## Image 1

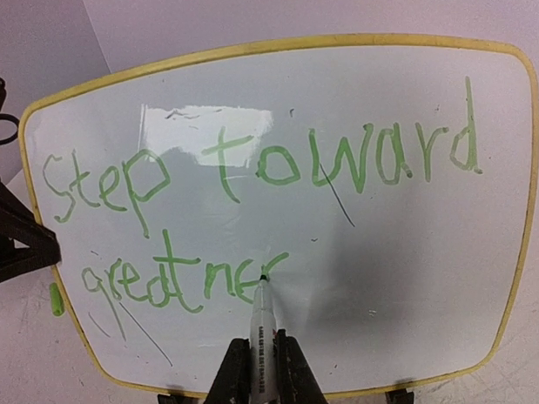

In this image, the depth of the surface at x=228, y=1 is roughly 45.5cm.
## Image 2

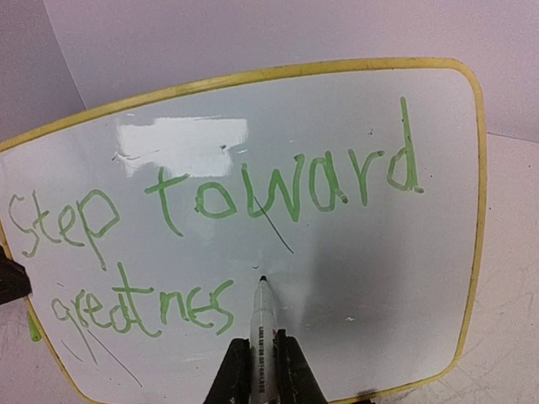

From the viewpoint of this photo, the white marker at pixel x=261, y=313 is 11.2cm away.
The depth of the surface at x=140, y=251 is 14.4cm.
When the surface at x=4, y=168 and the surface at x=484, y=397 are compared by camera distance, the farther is the surface at x=484, y=397.
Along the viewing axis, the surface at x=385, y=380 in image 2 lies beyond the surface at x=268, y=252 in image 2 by 2.3cm.
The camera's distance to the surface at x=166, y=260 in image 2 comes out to 14.5cm.
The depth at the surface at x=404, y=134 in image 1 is 12.2cm.
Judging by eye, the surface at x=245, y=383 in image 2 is 7.1cm from the camera.
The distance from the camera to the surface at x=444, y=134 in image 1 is 12.0cm.
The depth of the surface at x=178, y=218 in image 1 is 14.2cm.
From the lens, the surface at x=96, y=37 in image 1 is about 63.1cm away.
